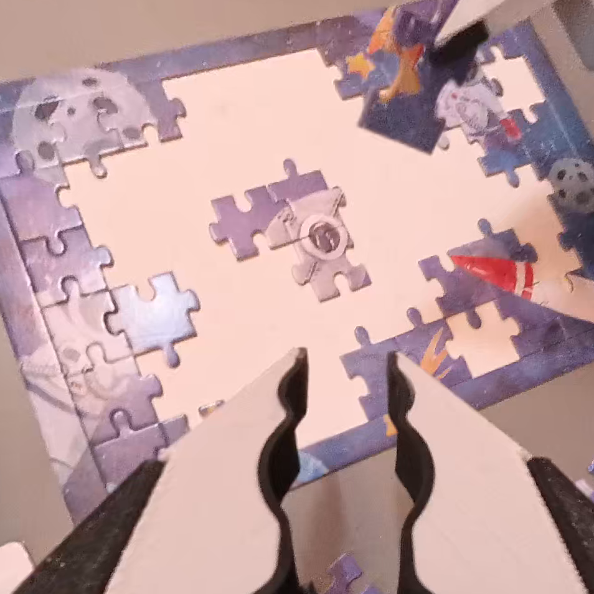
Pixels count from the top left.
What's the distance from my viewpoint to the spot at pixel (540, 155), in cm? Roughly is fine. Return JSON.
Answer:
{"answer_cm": 28}
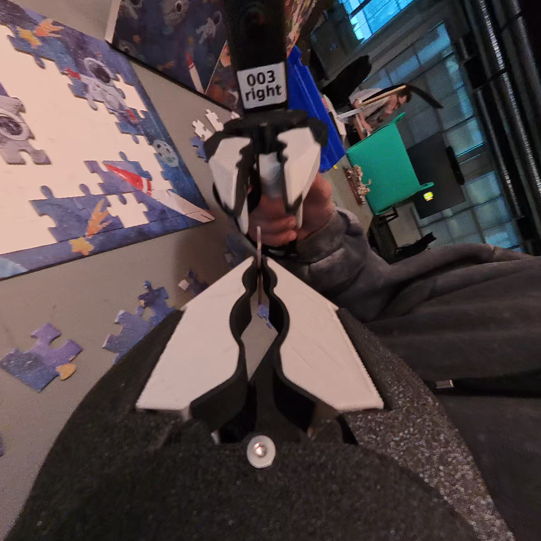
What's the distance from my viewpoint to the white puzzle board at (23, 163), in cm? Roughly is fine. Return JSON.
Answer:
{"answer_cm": 18}
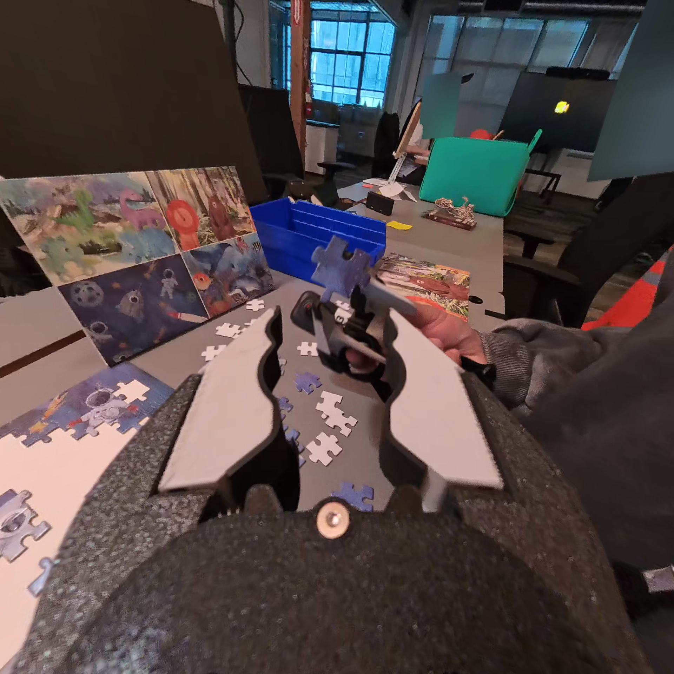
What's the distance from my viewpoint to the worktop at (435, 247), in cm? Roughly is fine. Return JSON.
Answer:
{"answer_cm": 87}
